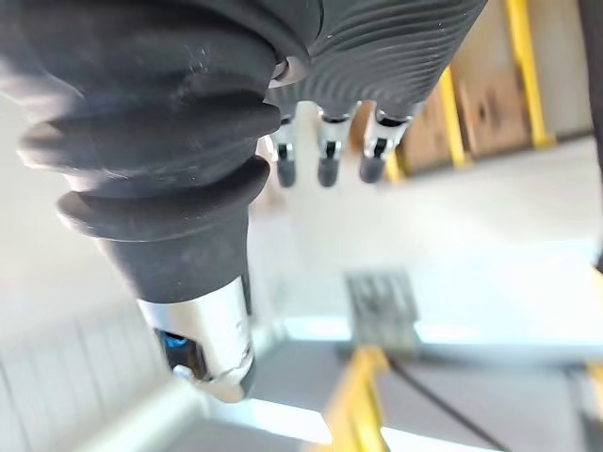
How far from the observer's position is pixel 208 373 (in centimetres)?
10.3

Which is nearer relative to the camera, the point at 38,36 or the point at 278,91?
the point at 38,36

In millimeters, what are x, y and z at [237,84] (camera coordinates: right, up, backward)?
(-11, 31, -57)

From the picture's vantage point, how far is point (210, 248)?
7.7cm

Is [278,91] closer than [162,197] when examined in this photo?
No

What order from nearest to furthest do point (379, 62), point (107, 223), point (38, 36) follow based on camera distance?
point (38, 36) < point (107, 223) < point (379, 62)

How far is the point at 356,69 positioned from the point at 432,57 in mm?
23

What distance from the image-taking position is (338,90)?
4.01 inches

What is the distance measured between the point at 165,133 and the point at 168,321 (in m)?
0.06

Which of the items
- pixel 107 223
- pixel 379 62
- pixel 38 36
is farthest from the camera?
pixel 379 62

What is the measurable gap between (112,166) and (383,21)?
7.1cm

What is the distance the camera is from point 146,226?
6.1 centimetres

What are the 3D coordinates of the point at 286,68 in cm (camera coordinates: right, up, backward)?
(-0.1, 3.9, -6.6)

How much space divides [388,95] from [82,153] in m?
0.10

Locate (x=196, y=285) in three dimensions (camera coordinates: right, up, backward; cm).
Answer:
(-2.8, -1.4, -8.2)

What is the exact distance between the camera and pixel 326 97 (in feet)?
0.34

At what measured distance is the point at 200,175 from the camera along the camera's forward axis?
6.4 centimetres

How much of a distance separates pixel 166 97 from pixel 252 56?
0.02 meters

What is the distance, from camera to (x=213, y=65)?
0.05 m

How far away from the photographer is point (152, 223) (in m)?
0.06

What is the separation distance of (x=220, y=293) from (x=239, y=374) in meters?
0.09

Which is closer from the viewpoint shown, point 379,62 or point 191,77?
point 191,77

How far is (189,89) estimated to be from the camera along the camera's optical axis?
52 mm
